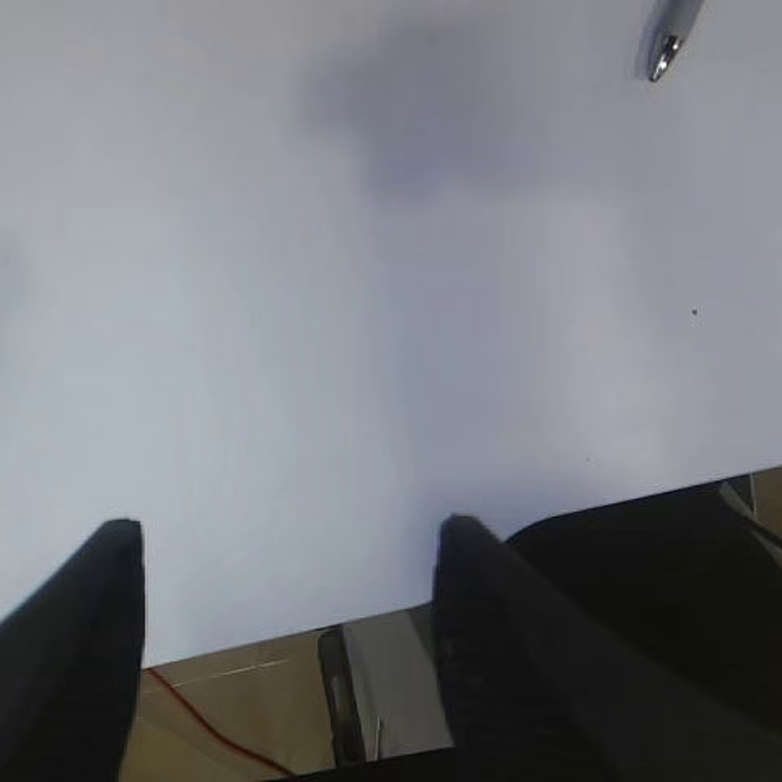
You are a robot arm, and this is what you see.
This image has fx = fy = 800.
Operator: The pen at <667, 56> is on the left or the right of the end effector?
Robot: right
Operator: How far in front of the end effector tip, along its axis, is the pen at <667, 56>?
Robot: 8.8 inches
